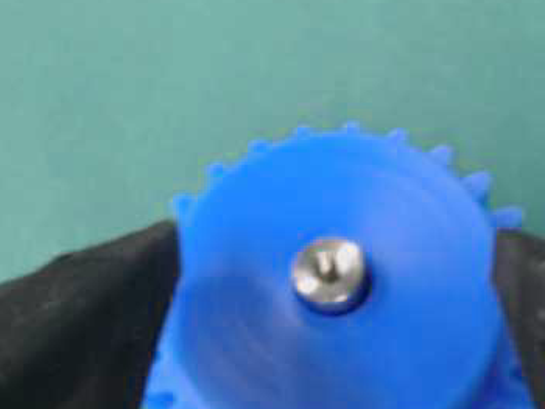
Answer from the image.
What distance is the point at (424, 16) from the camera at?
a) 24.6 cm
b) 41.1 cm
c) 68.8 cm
a) 24.6 cm

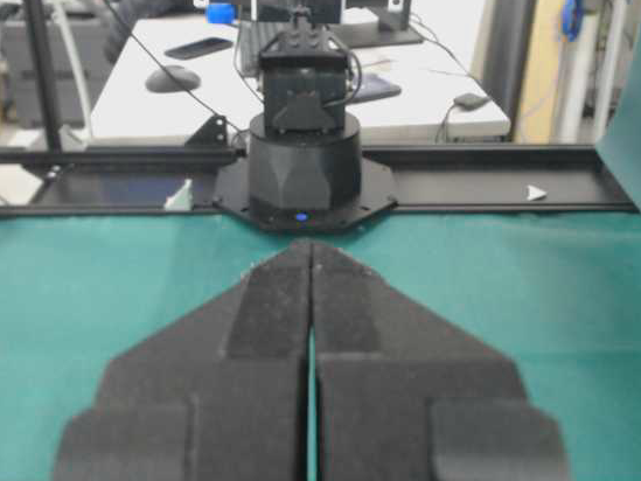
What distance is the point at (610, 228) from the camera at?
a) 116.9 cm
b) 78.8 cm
b) 78.8 cm

